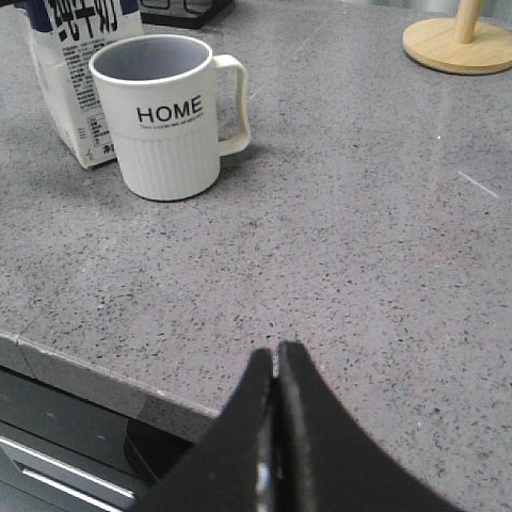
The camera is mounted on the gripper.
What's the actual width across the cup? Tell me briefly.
The span of the cup from edge to edge is 106 millimeters.
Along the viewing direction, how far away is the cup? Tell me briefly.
The cup has a depth from the camera of 330 millimeters.
